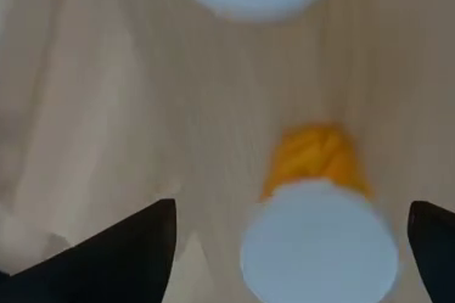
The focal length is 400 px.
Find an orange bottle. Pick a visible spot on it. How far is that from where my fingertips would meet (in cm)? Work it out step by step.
Where the fingertips would meet: pixel (301, 222), depth ~ 11.0 cm
Orange bottle: pixel (318, 240), depth ~ 10.8 cm
Forward = object depth - fingertip depth = 10.8 - 11.0 = -0.2 cm
Right of the fingertips ~ 0.4 cm
Down from the fingertips ~ 0.5 cm
Straight-line distance = sqrt(forward**2 + right**2 + down**2) = sqrt((-0.2)**2 + 0.4**2 + 0.5**2) = 0.7 cm
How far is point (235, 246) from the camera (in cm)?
19.4
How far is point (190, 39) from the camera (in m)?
0.156
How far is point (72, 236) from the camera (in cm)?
26.1
